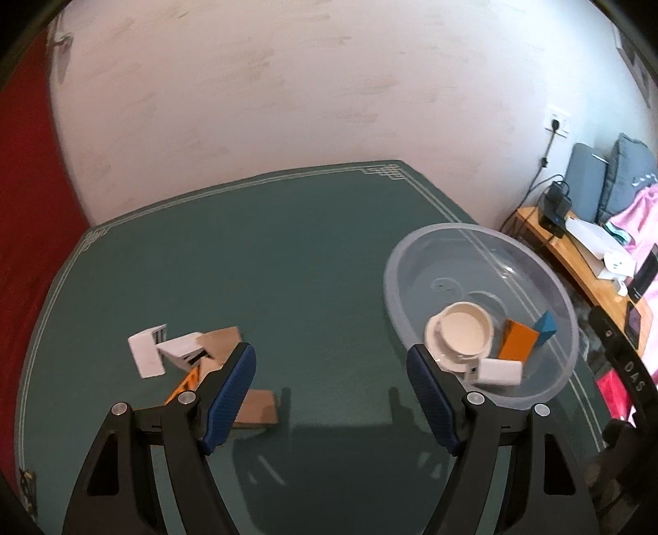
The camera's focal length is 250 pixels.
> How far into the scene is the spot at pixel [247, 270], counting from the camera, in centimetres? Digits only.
27.9
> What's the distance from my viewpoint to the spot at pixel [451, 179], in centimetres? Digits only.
56.8
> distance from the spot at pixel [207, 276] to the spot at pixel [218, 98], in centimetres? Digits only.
35.4
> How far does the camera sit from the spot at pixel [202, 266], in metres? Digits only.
0.287
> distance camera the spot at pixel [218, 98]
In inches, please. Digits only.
14.0
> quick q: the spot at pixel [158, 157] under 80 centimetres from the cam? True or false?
True.
